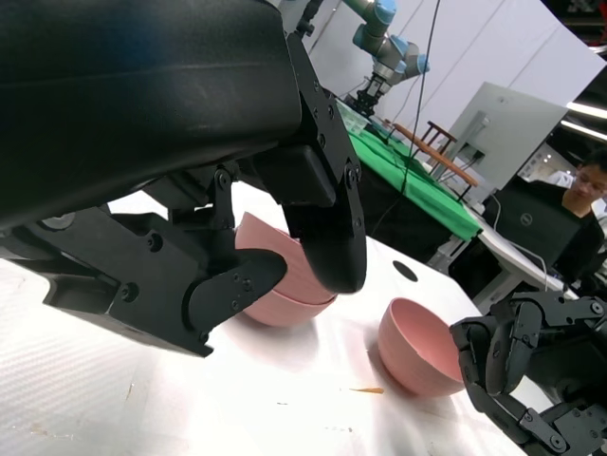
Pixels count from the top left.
### For this image, is the small orange scrap near (x=367, y=389) less than 3 feet away from the camera? (yes/no)
yes

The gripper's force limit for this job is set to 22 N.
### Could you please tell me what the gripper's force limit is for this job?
The gripper's force limit is 22 N.

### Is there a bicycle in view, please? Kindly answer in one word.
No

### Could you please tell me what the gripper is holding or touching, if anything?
The gripper appears to be at the rim of a pink bowl, though it is hard to tell whether it has a firm hold.

### camera to the point at (x=499, y=58) distance pls
Roughly is fine. Tell me briefly.
Somewhere near 7 feet.

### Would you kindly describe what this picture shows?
A tilted view of a white table with pink bowls and black robot grippers, with a green-covered table, another robot arm and a person at a laptop in the background.

